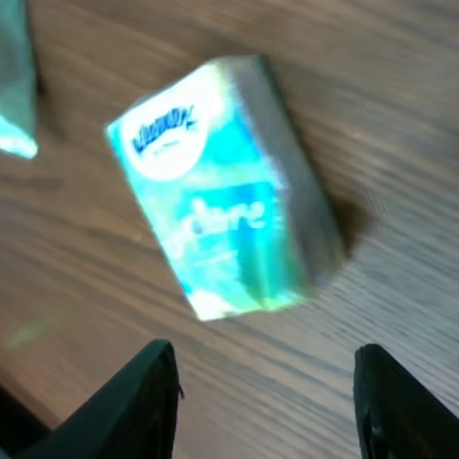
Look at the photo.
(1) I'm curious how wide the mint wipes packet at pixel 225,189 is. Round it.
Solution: 5 cm.
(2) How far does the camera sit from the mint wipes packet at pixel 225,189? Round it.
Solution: 13 cm.
